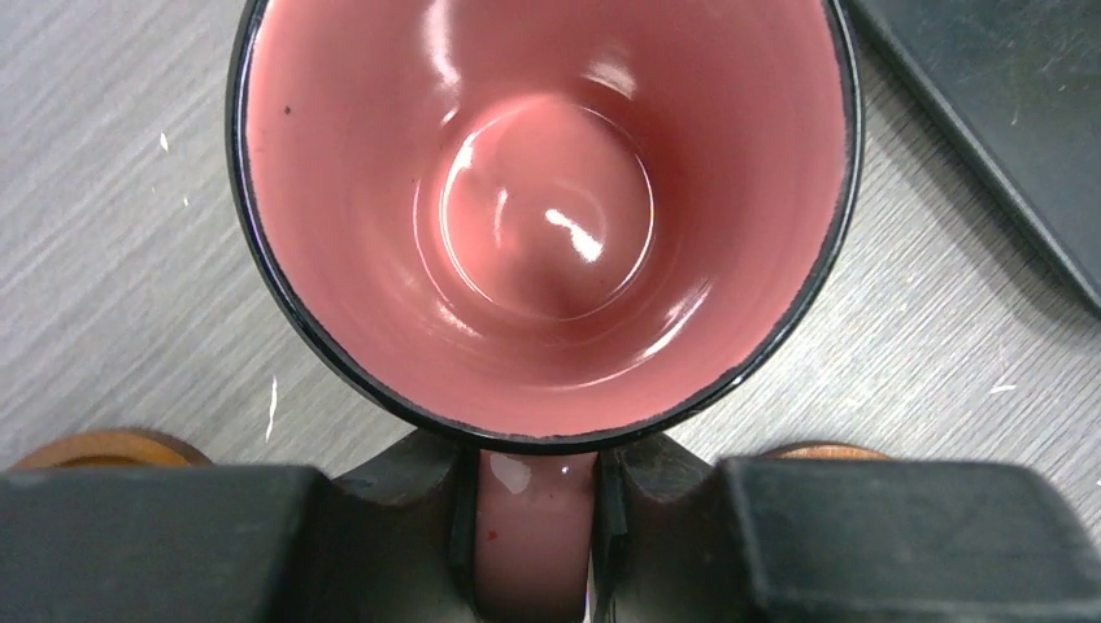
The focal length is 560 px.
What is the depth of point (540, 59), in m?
0.12
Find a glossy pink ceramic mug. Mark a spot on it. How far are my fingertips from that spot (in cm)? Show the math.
Where the fingertips would meet: pixel (540, 382), depth ≈ 14.9 cm
Glossy pink ceramic mug: pixel (544, 178), depth ≈ 12.7 cm
Forward = object depth - fingertip depth = 12.7 - 14.9 = -2.2 cm
Right of the fingertips ≈ 0.1 cm
Down from the fingertips ≈ -4.9 cm
Total distance = √(forward² + right² + down²) = √((-2.2)² + 0.1² + (-4.9)²) = 5.4 cm
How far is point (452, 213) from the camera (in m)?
0.13
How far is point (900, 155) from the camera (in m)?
0.23
